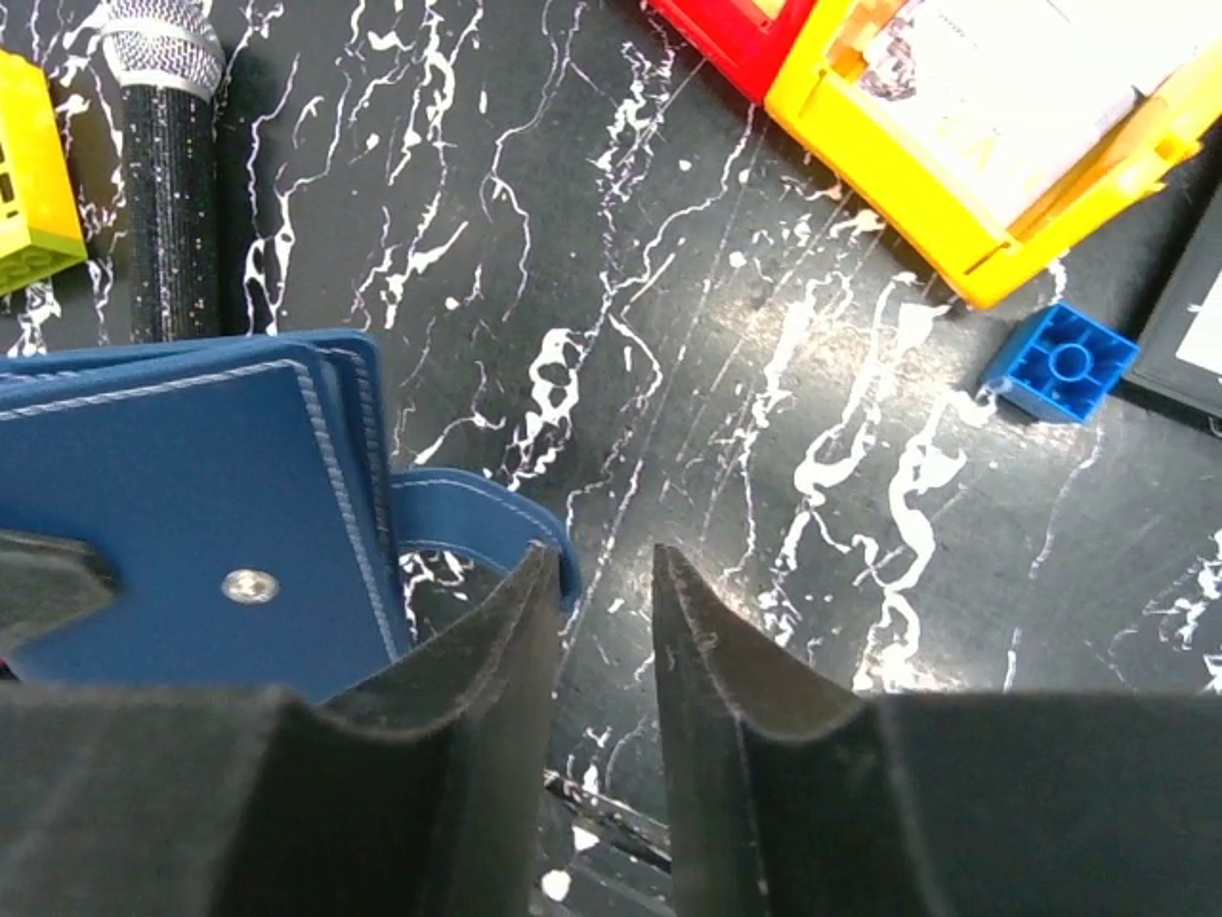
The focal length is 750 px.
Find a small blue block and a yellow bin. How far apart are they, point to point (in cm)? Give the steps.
Small blue block: at (1062, 362), depth: about 27.5 cm
Yellow bin: at (986, 258), depth: about 27.2 cm
Gap in the image plane: about 4.8 cm
Depth gap = 27.5 - 27.2 = 0.3 cm
Total distance = sqrt(gap in the image plane^2 + depth gap^2) = sqrt(4.8^2 + 0.3^2) = 4.8 cm
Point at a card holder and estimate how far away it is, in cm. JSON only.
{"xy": [218, 467], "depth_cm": 12.9}
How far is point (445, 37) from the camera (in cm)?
35.5
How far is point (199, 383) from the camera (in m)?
0.119
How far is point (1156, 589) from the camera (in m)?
0.301
